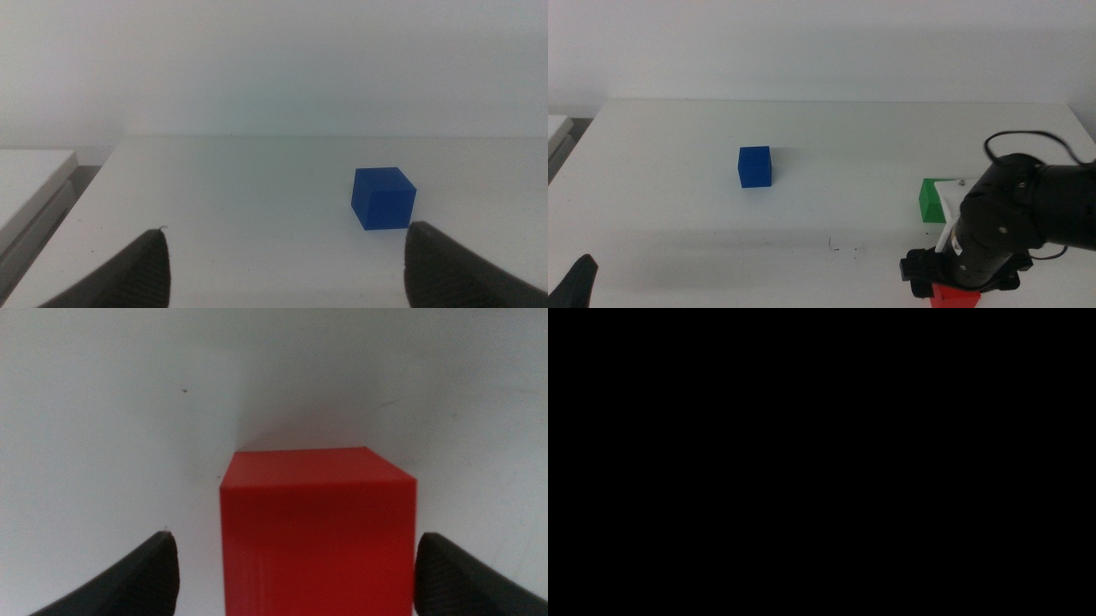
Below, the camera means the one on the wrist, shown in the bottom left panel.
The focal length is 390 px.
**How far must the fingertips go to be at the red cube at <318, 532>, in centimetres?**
2.3

